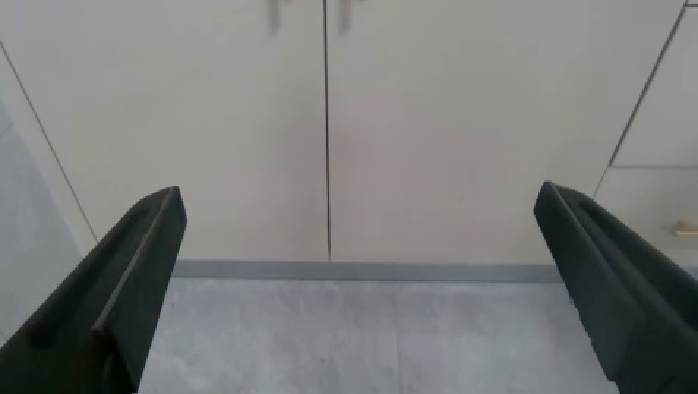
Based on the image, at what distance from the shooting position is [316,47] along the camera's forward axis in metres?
0.600

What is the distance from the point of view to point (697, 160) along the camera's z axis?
0.733m

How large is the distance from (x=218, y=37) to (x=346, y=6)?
16.0 cm

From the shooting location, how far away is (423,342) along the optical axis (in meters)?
0.889

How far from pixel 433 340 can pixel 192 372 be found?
448 mm

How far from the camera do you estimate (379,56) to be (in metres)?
0.610

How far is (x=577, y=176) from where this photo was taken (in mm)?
745

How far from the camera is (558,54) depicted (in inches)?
24.20

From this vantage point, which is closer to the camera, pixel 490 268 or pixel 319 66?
pixel 319 66

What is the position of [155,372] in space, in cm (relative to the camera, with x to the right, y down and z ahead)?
(-34.6, 31.5, 82.1)

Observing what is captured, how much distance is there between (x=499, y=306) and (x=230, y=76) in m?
0.673

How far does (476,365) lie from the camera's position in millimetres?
860

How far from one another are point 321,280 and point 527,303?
418mm

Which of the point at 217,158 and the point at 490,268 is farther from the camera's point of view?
the point at 490,268

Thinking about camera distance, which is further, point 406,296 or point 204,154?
point 406,296

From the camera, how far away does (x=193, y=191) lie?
2.455 ft

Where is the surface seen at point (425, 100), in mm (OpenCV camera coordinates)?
(102, -129, 652)
